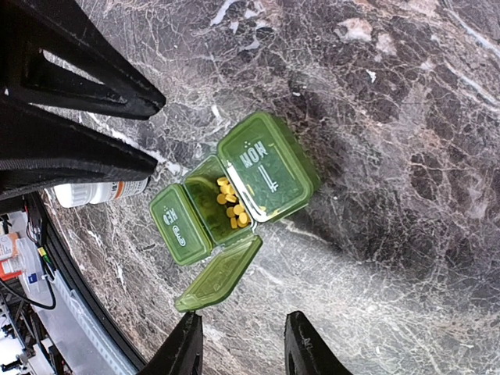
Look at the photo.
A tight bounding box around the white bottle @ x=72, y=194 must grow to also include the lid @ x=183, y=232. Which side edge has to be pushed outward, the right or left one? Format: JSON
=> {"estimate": "right"}
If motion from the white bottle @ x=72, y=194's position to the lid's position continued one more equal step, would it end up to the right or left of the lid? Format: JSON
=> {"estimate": "right"}
